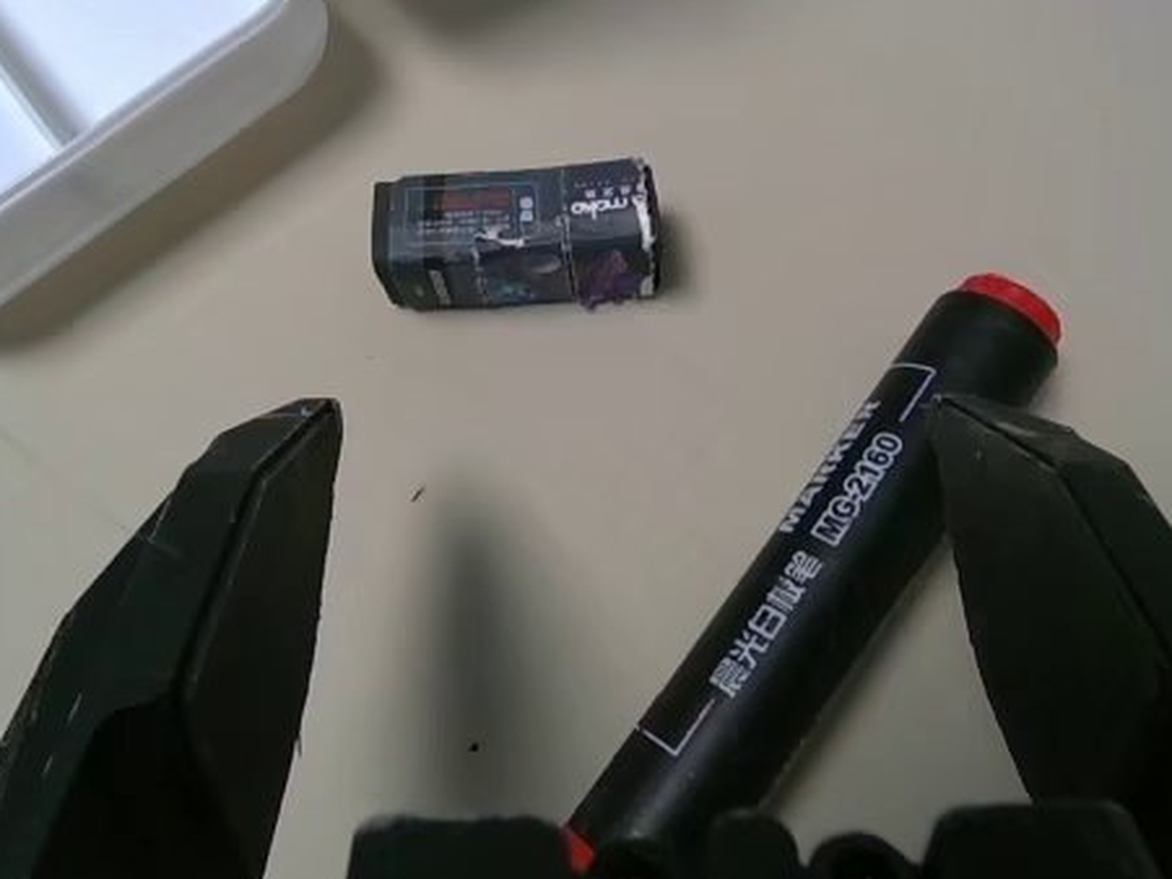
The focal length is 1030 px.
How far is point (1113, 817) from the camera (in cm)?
6.1
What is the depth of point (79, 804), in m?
0.068
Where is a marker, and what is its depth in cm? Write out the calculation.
Pixel: (708, 752)
Endpoints: (762, 551), (876, 632)
Span in the image = √((876 − 762)² + (632 − 551)²) = 140 px
Real span ≈ 1.7 cm
Distance from the camera = focal length × real span / span in the image = 1030 × 1.7 / 140 = 12.5 cm
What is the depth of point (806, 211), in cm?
16.1
